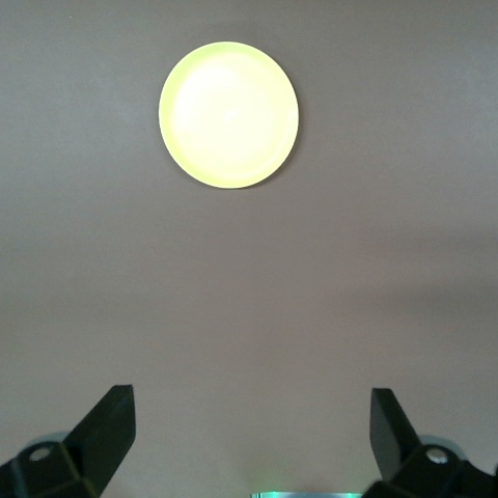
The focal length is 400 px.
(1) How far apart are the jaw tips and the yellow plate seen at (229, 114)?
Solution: roughly 44.9 centimetres
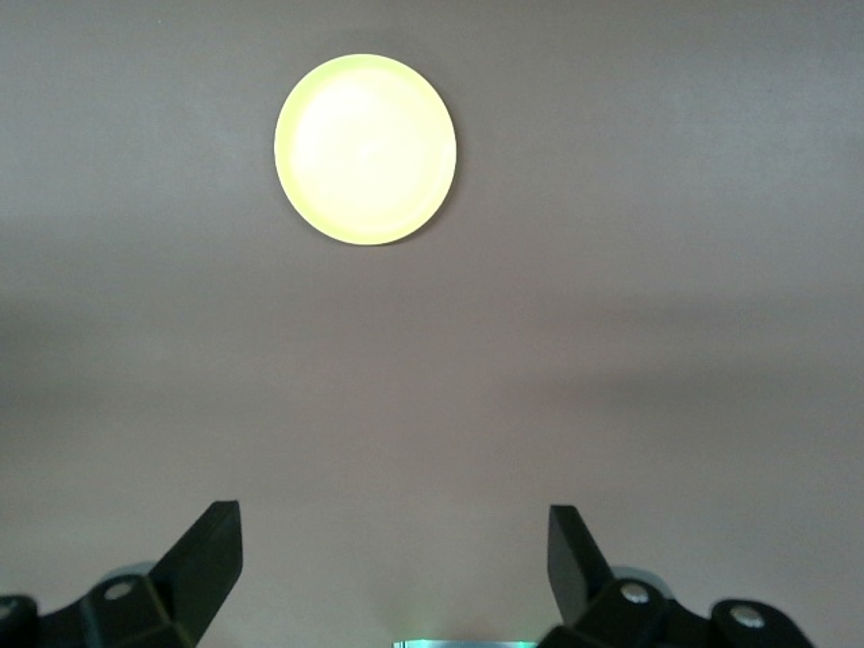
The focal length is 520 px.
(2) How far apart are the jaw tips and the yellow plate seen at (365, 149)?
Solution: roughly 44.9 centimetres
